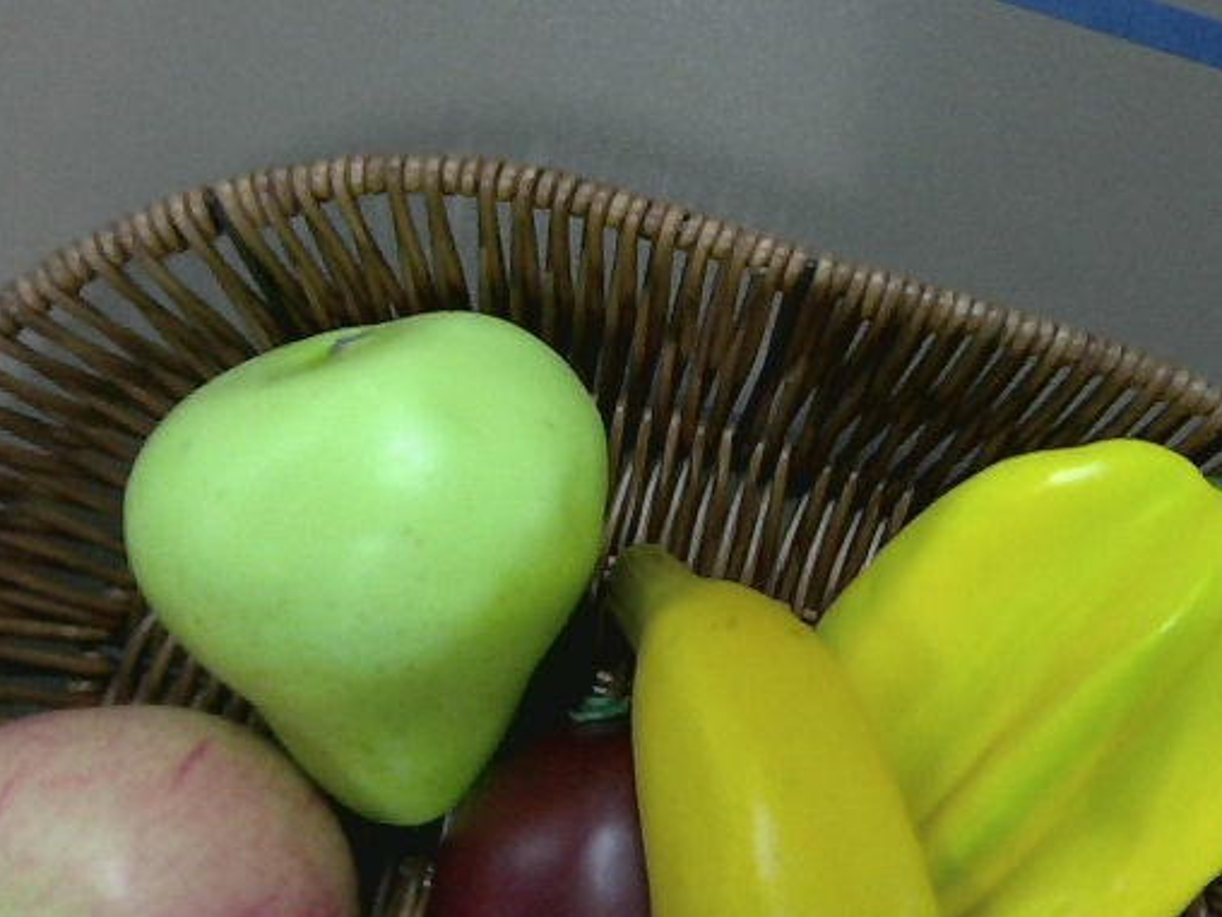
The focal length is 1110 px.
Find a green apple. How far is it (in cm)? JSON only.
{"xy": [364, 516], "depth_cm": 15.9}
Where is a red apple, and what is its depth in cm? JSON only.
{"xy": [145, 831], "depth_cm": 15.8}
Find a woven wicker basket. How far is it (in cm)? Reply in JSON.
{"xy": [790, 395], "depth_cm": 21.5}
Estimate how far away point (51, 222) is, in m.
0.229
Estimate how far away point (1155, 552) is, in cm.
16.8
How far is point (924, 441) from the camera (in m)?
0.216
